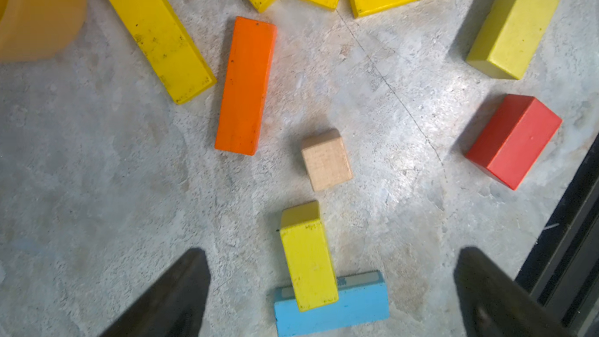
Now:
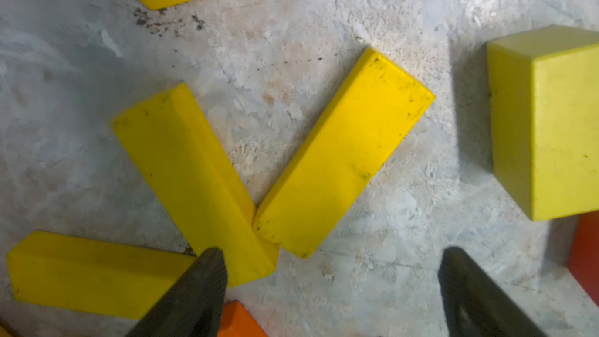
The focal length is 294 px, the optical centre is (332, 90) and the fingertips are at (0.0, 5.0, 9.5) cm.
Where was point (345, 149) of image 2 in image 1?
out of view
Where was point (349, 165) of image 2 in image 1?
out of view
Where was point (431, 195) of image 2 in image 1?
[429, 49]
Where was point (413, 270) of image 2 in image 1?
[389, 91]
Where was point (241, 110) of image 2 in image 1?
out of view
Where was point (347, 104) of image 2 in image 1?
out of view
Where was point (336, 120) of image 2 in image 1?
out of view
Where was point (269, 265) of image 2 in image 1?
[337, 0]
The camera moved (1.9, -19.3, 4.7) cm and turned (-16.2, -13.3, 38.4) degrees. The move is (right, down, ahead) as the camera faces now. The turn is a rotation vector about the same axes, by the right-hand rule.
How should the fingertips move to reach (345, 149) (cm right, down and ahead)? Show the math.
In image 1: out of view, so can't triangulate
Depth by eye ≈ 12.0 cm
Right of the camera = (x - centre x) · depth / focal length = (345 - 332) · 12.0 / 294 = 0.5 cm
Down from the camera = (y - centre y) · depth / focal length = (149 - 90) · 12.0 / 294 = 2.4 cm
Offset = (right, down, depth) - fingertips = (0.5, 2.4, 12.0) - (0.0, 5.0, 9.5) = (0.5, -2.6, 2.5) cm
Between the fingers? no
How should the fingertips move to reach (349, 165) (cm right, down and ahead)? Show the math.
In image 1: out of view, so can't triangulate
Depth by eye ≈ 12.2 cm
Right of the camera ≈ 0.7 cm
Down from the camera ≈ 2.9 cm
Offset = (right, down, depth) - fingertips = (0.7, 2.9, 12.2) - (0.0, 5.0, 9.5) = (0.7, -2.1, 2.7) cm
Between the fingers? no
